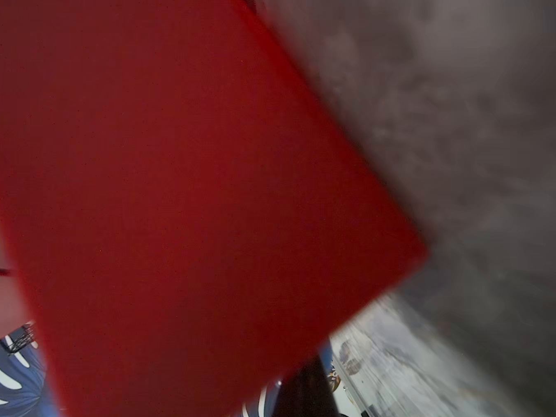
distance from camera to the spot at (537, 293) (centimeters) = 3.3
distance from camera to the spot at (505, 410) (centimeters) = 5.3
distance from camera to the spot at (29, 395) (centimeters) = 55.5
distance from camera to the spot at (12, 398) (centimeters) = 55.1
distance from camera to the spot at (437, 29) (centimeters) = 3.0
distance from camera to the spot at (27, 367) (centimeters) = 55.0
